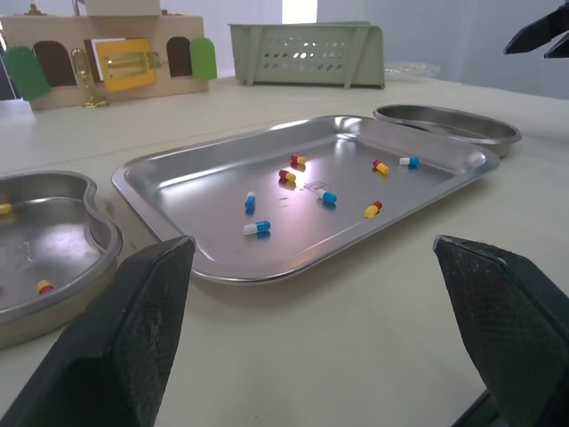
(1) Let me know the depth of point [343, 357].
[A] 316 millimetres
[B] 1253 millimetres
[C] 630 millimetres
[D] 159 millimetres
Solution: [D]
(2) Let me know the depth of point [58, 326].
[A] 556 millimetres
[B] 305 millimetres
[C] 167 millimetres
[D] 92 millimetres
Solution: [C]
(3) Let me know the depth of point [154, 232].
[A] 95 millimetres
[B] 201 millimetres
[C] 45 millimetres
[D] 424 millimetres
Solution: [B]
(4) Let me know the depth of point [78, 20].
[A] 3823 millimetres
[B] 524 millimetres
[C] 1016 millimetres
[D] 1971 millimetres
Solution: [B]
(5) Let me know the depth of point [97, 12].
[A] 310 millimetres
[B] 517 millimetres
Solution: [B]
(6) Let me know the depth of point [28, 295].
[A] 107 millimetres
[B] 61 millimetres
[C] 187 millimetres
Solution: [C]
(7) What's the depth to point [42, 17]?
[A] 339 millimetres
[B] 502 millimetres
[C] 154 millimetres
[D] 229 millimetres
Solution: [B]
